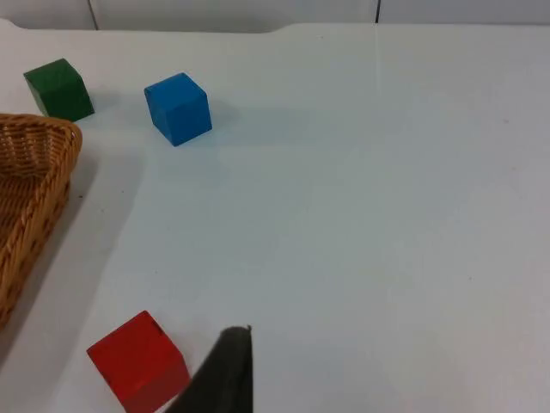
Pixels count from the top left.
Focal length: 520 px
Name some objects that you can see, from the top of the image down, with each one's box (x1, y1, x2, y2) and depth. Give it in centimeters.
- green cube: [24, 59, 95, 121]; 56.8 cm
- blue cube: [144, 73, 212, 146]; 54.5 cm
- brown wicker basket: [0, 114, 82, 330]; 52.4 cm
- red cube: [87, 311, 190, 413]; 36.2 cm

